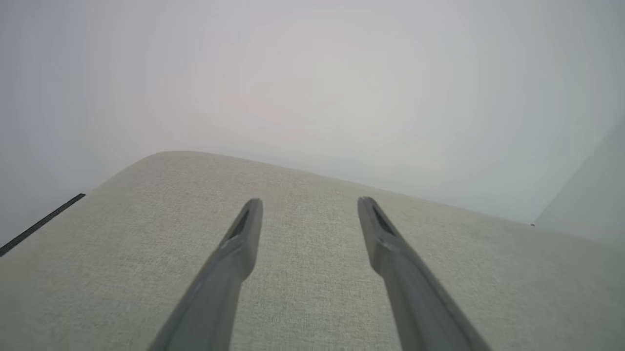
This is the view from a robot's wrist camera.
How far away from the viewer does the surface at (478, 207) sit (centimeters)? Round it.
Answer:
about 69 cm
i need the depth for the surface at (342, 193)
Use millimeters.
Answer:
about 407 mm
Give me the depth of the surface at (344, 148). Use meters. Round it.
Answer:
about 0.61 m
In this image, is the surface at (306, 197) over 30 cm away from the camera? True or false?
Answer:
true
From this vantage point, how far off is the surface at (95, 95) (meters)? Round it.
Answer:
about 0.54 m
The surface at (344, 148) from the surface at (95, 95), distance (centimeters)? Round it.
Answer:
about 60 cm
